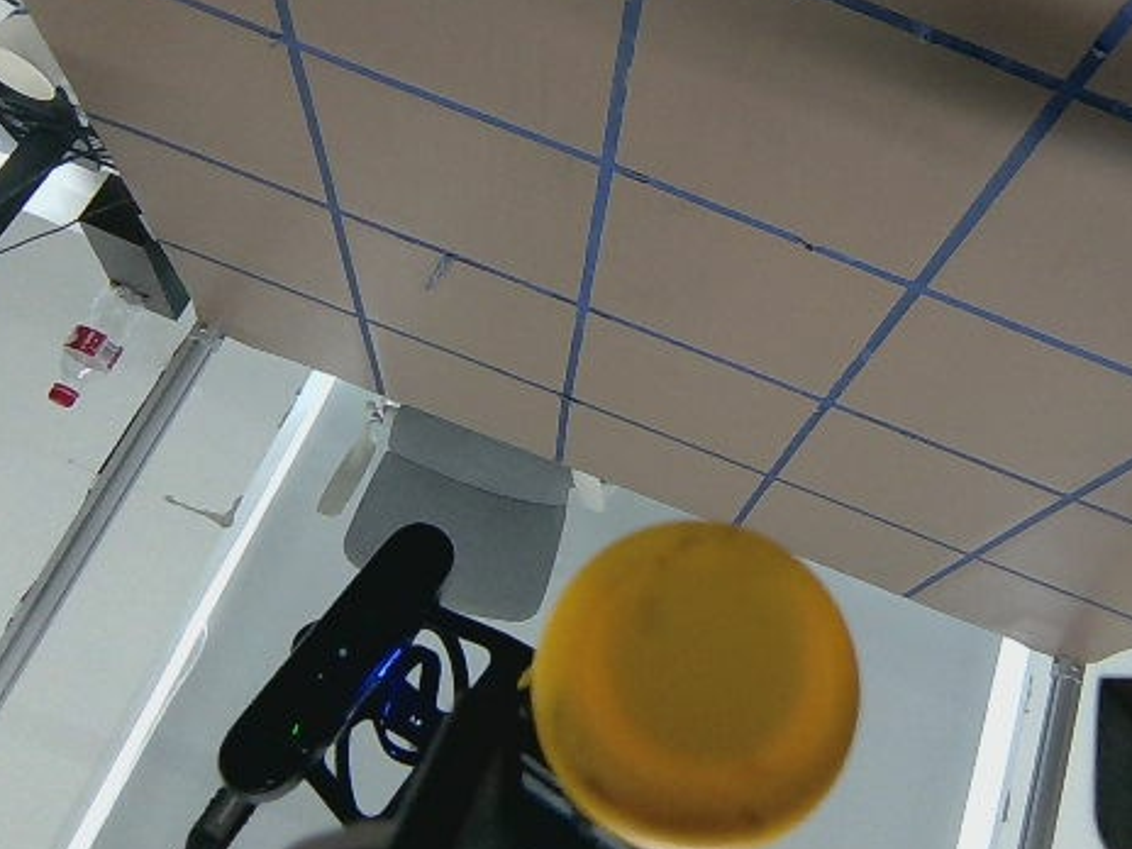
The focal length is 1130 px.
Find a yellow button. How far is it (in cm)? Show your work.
Location: (694, 669)
Edges: (625, 834), (771, 542)
Apparent span = √((771 - 625)² + (834 - 542)²) = 326 px
Real span ≈ 2.7 cm
Depth = focal length × real span / apparent span = 1130 × 2.7 / 326 = 9.4 cm
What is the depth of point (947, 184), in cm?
70.4
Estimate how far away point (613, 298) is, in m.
0.978
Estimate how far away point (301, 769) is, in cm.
28.1
